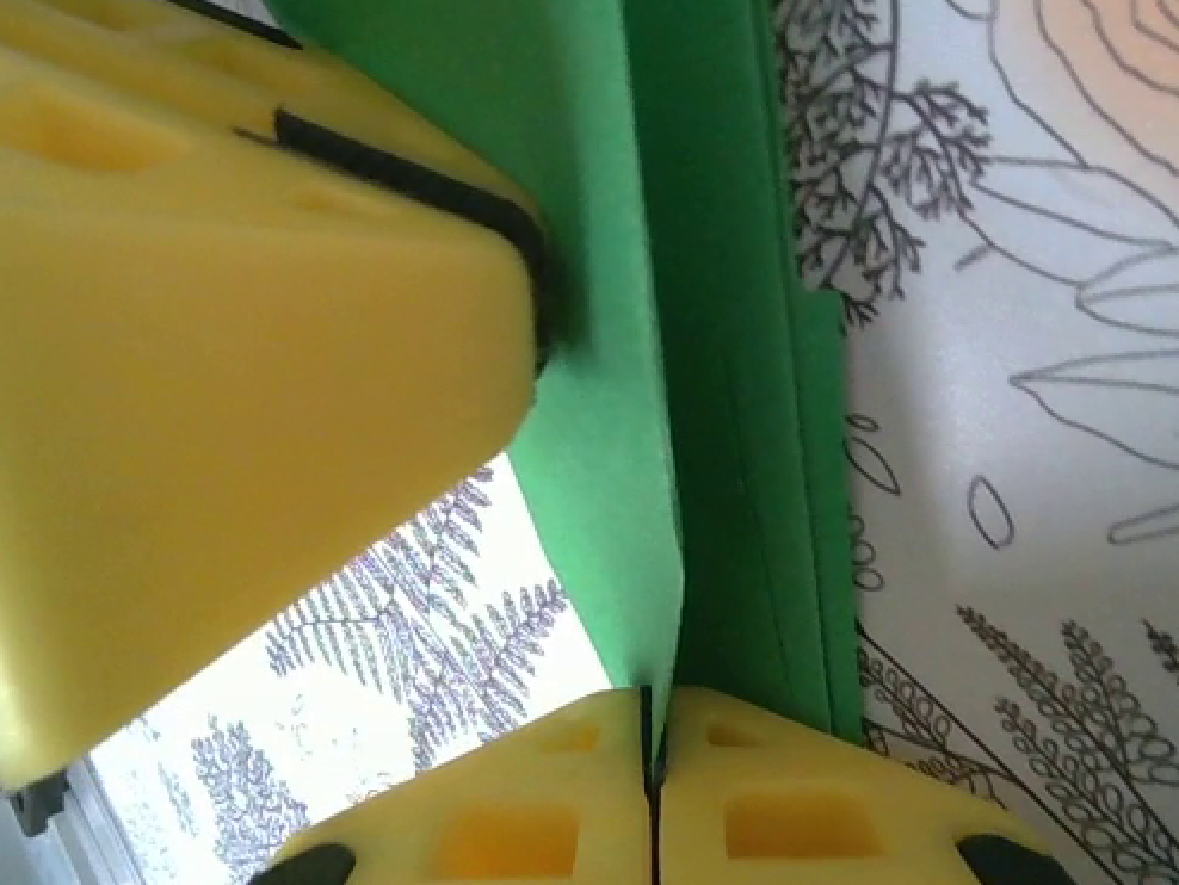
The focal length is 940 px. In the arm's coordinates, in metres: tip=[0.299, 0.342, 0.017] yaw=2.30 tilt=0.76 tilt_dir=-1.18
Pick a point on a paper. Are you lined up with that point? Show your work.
Paper: at (695, 213)
Where the gripper would land if it went straight down: (689, 709)
Offset right in the picture ≈ 0.007 m
Offset up in the picture ≈ 0.051 m
Picture right, in the arm's axes = (cos(yaw), sin(yaw)) = (cos(2.30), sin(2.30)) = (-0.666, 0.746)
Picture up, in the arm's axes = (-sin(yaw), cos(yaw)) = (-0.746, -0.666)
Move = offset right × picture right + offset up × picture up = 0.007 × (-0.666, 0.746) + 0.051 × (-0.746, -0.666) = (-0.043, -0.029) m
Target = tip + move = (0.299, 0.342) + (-0.043, -0.029) = (0.256, 0.313) m
Distance to move = √((-0.043)² + (-0.029)²) = 0.052 m
Lined up (within 0.02 m)? 0.052 ≥ 0.02, so no
